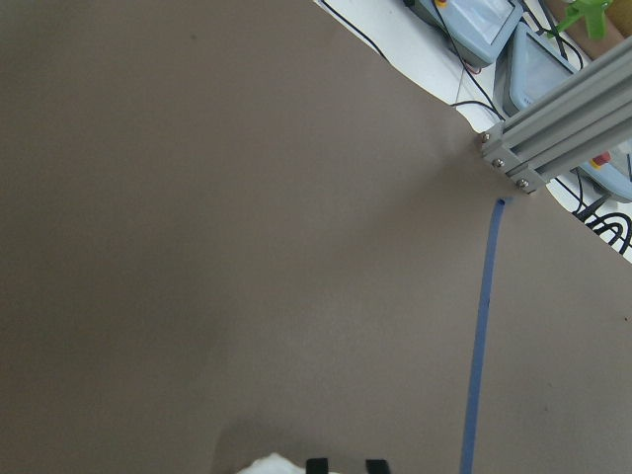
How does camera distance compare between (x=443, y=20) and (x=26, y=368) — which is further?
(x=443, y=20)

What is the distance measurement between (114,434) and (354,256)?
0.171m

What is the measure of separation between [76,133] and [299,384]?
7.00 inches

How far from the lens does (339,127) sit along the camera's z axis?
34.2 cm

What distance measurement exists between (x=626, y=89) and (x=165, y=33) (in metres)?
0.319

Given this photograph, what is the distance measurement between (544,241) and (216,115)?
0.316 meters

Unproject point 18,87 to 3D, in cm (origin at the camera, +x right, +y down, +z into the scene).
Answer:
(-15.1, -7.7, 23.2)

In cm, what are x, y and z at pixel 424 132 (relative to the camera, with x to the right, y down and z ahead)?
(9.2, -9.1, 39.2)

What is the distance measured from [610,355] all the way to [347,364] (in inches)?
11.35

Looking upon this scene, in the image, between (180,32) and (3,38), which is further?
(180,32)

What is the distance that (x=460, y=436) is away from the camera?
0.294 meters

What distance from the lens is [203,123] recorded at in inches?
11.09

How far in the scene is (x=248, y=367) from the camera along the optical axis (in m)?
0.240

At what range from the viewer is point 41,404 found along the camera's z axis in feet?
0.622

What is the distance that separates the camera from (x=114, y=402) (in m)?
0.203

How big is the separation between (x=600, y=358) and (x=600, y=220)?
0.795 ft

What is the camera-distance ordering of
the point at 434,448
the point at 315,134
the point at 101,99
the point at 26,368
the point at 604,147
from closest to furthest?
the point at 26,368, the point at 101,99, the point at 434,448, the point at 315,134, the point at 604,147

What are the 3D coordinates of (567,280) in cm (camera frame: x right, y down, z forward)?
(23.0, 3.8, 42.1)

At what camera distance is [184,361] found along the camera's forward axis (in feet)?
0.738

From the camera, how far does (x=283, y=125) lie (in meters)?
0.314

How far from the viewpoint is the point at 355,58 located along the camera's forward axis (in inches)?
15.02

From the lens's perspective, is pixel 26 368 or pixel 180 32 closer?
pixel 26 368

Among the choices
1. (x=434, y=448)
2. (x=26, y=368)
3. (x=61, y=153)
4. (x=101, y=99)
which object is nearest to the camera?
(x=26, y=368)
